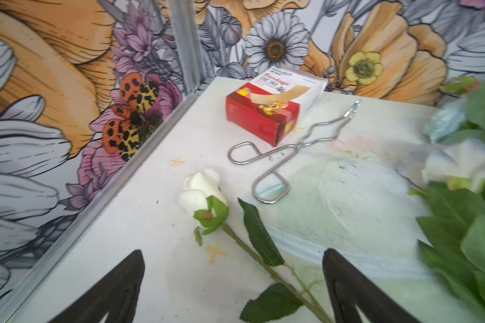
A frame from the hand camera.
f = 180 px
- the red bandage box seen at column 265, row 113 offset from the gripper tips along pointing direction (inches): 8
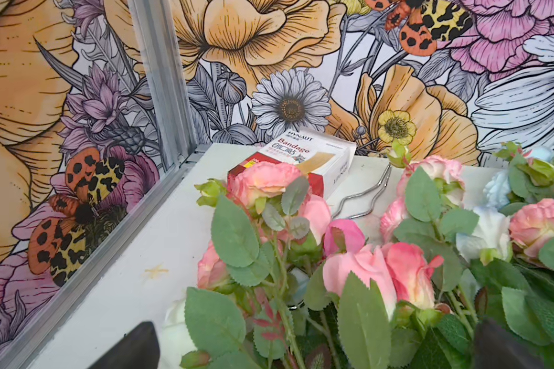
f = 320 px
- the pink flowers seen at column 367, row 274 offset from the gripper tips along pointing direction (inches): 4
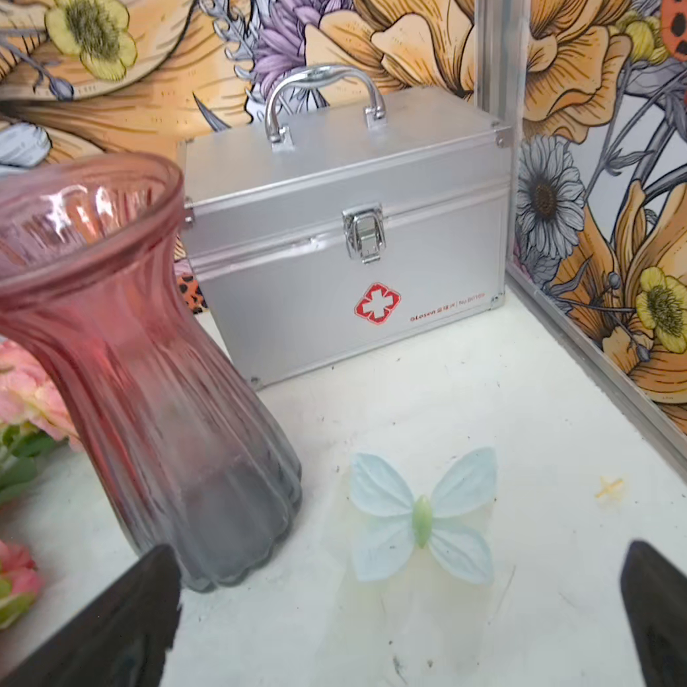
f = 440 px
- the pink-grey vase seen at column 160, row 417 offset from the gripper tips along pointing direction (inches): 4
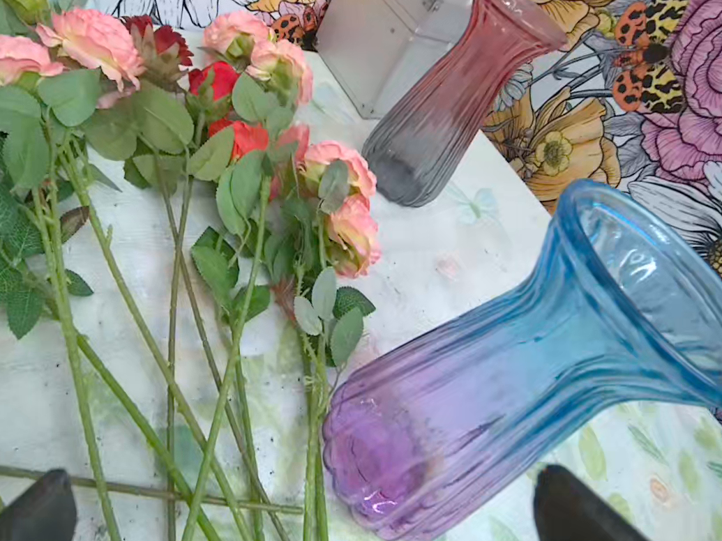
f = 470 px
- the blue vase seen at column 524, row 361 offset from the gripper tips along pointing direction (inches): 4
